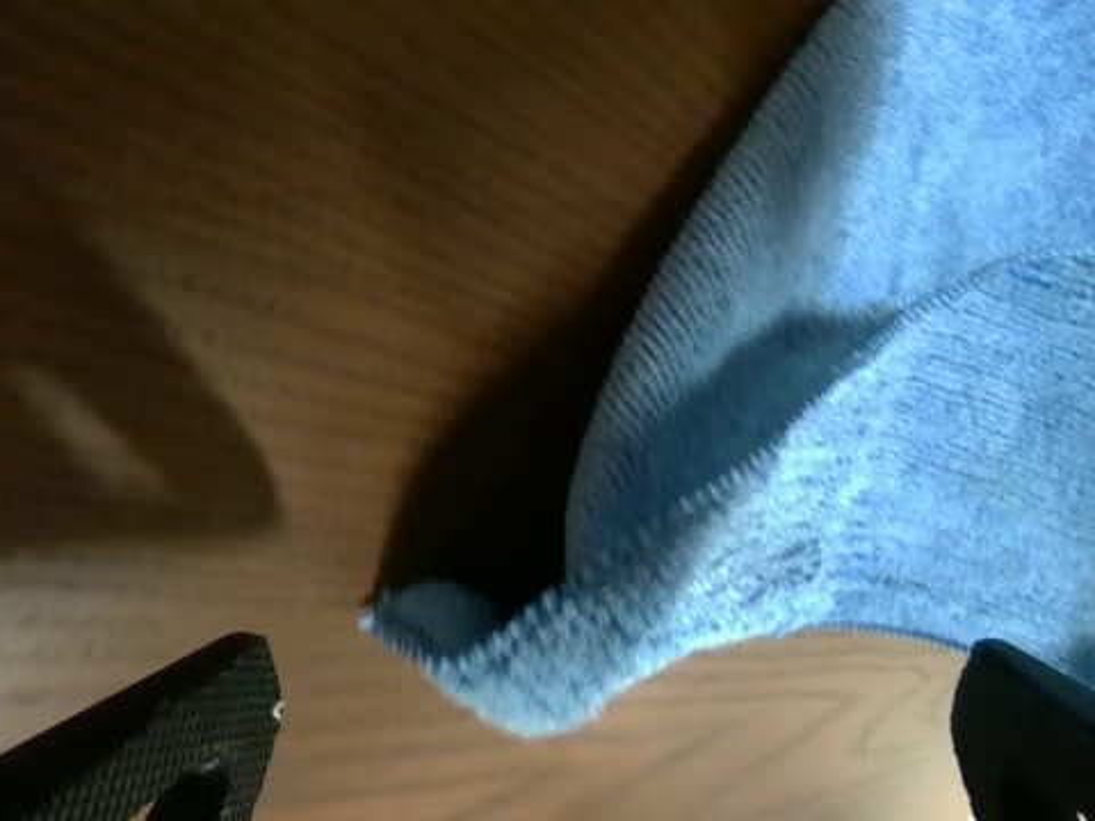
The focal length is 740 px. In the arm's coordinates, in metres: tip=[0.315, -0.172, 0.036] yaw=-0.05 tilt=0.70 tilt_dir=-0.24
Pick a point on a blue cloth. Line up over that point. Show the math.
Blue cloth: at (918, 443)
Spot straight below the gripper: (428, 494)
Gap right in the image ≈ 0.121 m
Gap up in the image ≈ -0.029 m (measured in the arm's xy plane; from this camera angle, the point appears above the landing spot)
Image right, in the arm's axes = (cos(yaw), sin(yaw)) = (cos(-0.05), sin(-0.05)) = (0.999, -0.050)
Image up, in the arm's axes = (-sin(yaw), cos(yaw)) = (0.050, 0.999)
Move = gap right × image right + gap up × image up = 0.121 × (0.999, -0.050) + (-0.029) × (0.050, 0.999) = (0.119, -0.035) m
Target = tip + move = (0.315, -0.172) + (0.119, -0.035) = (0.434, -0.207) m
Length of the move = √(0.119² + (-0.035)²) = 0.124 m
Lined up to begin with (within 0.02 m)? 0.124 ≥ 0.02, so no
